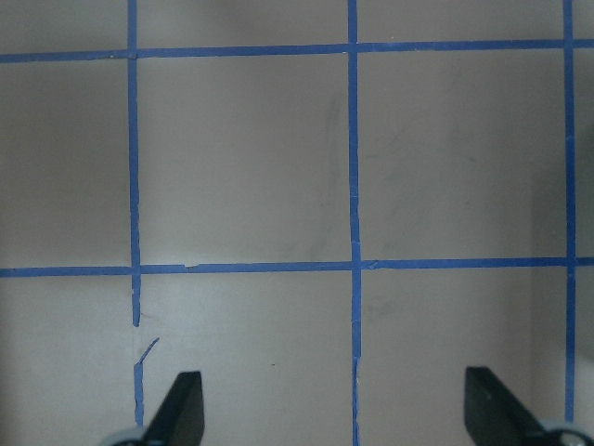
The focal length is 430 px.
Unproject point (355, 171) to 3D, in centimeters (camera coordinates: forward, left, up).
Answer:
(47.9, -6.2, 5.7)

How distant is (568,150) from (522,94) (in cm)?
8.1

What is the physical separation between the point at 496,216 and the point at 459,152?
0.268 ft

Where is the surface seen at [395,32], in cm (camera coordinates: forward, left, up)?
(47.3, -10.6, 20.8)

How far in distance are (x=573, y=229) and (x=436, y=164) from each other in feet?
0.554

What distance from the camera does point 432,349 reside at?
0.485 metres

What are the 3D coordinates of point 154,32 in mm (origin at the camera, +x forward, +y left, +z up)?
(476, 159, 211)

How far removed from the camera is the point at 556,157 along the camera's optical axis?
0.476m

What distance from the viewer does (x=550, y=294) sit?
0.482 m

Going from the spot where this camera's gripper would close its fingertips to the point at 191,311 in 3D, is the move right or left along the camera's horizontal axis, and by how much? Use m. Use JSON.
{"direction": "left", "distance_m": 0.132}

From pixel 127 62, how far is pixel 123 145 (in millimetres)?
91

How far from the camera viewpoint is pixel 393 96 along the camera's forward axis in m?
0.476

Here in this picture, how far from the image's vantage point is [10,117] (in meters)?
0.480

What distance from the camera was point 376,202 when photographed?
18.89 inches

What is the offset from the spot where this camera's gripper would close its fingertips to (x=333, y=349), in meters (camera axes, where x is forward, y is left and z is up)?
(0.326, -0.027, -0.085)

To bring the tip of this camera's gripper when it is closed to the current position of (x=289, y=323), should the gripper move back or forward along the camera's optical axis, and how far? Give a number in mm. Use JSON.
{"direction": "forward", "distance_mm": 325}

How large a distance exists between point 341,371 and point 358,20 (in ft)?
1.277

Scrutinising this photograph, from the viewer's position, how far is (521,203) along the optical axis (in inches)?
18.84

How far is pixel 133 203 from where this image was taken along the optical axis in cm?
48.2

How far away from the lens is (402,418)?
0.488 m

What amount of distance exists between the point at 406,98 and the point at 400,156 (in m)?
0.063

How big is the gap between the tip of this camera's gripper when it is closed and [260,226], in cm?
33.1
